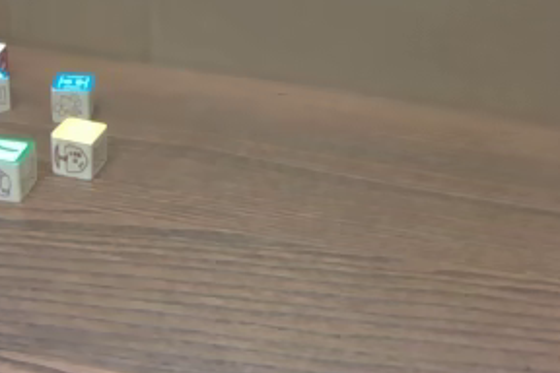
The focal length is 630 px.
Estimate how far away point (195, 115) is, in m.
0.55
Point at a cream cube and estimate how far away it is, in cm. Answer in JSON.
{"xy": [2, 164], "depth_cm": 39.8}
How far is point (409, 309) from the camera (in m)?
0.37
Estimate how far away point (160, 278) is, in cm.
36.5
